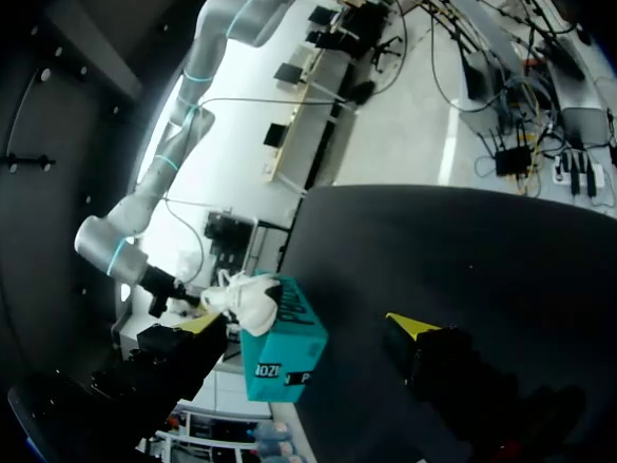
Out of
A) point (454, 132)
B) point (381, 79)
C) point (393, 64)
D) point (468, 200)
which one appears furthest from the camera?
point (381, 79)

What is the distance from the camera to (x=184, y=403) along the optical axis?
1.879 metres

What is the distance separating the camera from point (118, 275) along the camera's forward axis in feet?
1.150

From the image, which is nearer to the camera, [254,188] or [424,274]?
[424,274]

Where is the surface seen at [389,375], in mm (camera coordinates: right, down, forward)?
(143, 252, 311)

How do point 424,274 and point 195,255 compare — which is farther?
point 195,255

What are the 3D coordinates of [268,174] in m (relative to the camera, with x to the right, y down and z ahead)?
(-0.550, -0.785, 2.967)

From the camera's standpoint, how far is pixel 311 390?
19.83 inches

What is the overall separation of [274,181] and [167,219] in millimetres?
1726

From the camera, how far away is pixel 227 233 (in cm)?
279.6

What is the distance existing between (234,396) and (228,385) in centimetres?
22.2

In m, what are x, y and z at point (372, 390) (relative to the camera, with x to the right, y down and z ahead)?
(0.122, 0.299, 0.328)

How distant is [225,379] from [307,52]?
5437 millimetres

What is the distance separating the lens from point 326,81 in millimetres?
3155

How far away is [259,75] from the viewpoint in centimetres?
277.8

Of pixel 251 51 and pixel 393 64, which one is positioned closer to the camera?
pixel 393 64

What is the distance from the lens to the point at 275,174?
2.727 meters

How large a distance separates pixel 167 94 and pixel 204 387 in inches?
160.19

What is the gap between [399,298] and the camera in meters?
0.364

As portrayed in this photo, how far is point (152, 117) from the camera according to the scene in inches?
82.61

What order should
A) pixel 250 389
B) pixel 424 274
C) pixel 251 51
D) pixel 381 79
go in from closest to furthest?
pixel 424 274 → pixel 250 389 → pixel 381 79 → pixel 251 51

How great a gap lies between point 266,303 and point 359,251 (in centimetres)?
25.6

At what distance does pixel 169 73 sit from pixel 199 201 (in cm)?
205.7
